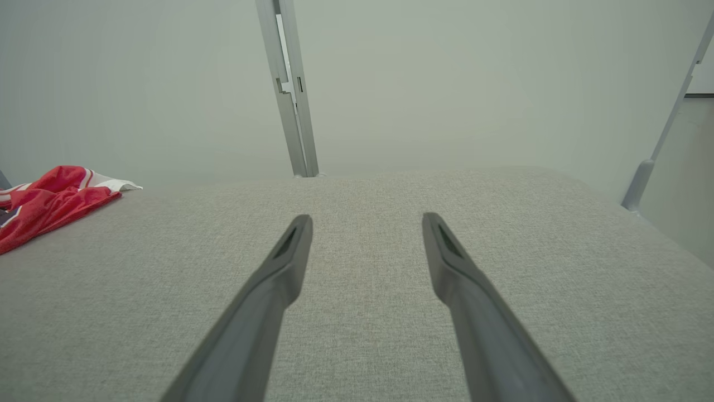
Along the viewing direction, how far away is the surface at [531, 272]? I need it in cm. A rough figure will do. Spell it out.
Twenty-six centimetres.
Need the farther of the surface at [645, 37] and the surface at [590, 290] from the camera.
The surface at [645, 37].
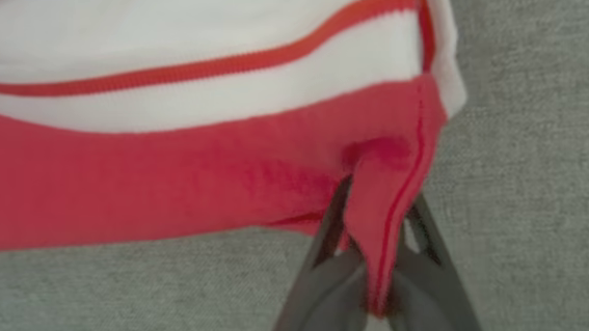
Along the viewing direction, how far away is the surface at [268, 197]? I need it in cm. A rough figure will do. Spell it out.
Thirteen centimetres.
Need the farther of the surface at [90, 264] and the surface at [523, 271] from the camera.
The surface at [90, 264].
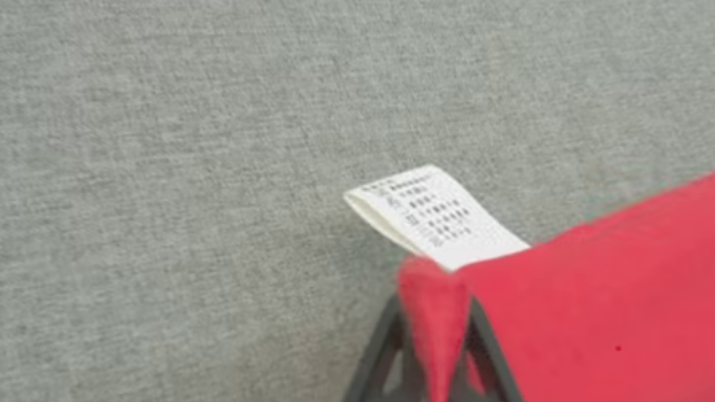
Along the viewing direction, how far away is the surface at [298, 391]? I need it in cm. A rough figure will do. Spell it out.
Fourteen centimetres.
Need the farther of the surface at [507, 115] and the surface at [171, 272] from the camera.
The surface at [507, 115].
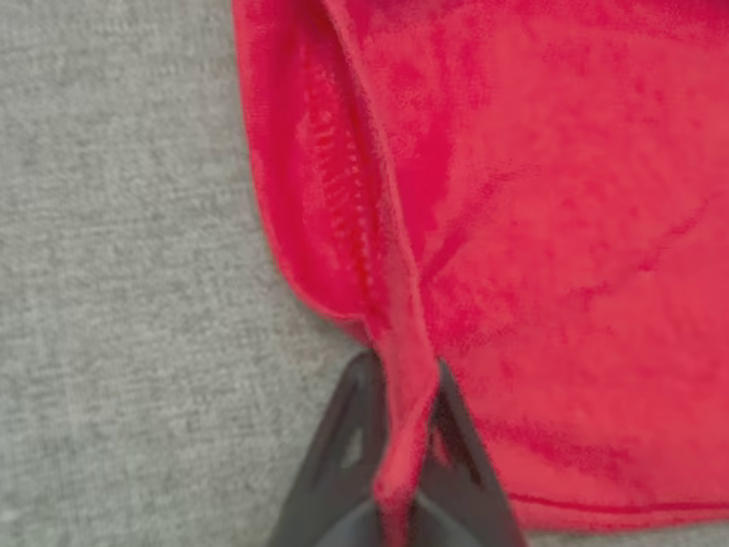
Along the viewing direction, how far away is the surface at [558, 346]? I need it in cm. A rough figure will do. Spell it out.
Ten centimetres.
